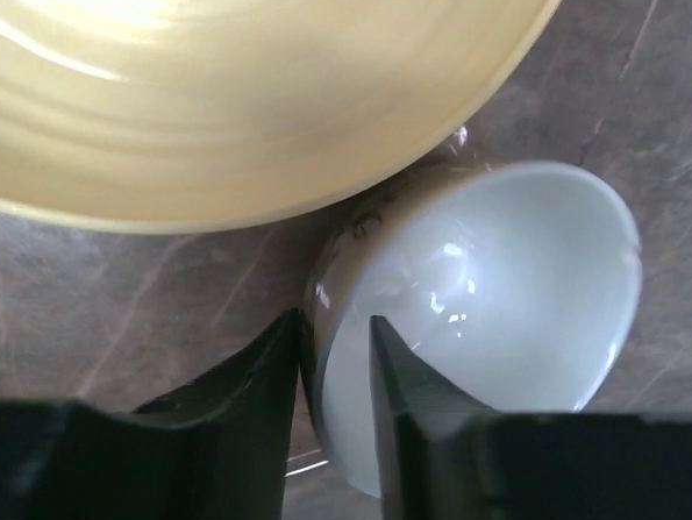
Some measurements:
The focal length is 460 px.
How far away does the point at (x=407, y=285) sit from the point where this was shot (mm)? Roughly 176 millimeters
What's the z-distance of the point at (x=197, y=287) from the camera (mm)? Roughly 177 millimeters
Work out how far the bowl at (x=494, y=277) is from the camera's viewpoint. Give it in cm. Roughly 17.5 centimeters
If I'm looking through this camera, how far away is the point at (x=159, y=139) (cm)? Roughly 10.8 centimeters
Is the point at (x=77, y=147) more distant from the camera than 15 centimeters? No
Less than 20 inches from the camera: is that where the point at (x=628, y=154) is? Yes
